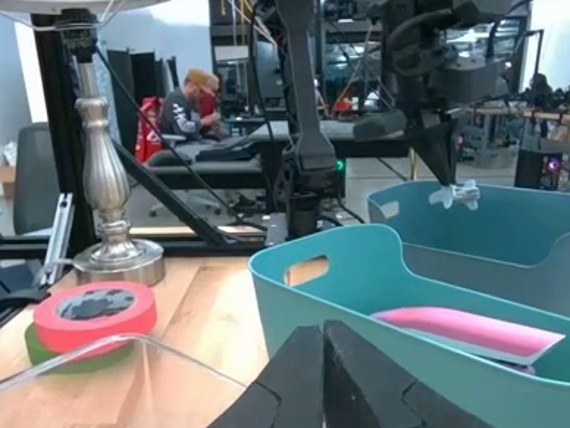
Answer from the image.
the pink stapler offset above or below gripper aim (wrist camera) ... down by 12.3 cm
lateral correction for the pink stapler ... right
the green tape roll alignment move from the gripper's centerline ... left by 24.1 cm and down by 18.9 cm
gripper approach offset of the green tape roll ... 29.8 cm
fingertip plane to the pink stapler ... 20.8 cm
